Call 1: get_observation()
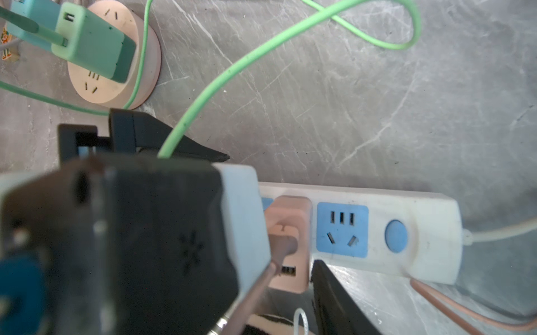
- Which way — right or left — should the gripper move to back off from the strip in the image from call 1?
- Left
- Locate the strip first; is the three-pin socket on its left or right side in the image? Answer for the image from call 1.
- Left
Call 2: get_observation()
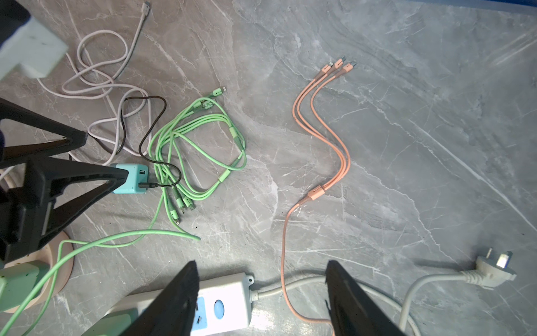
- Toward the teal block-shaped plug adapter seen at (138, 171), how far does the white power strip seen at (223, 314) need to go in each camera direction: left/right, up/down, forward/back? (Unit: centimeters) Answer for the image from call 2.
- Left: 13.0cm, up: 16.5cm, forward: 3.9cm
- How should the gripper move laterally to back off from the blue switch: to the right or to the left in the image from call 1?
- Left
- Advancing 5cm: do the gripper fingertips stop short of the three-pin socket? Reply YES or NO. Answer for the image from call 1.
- NO
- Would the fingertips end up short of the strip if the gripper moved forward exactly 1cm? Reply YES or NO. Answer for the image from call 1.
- YES
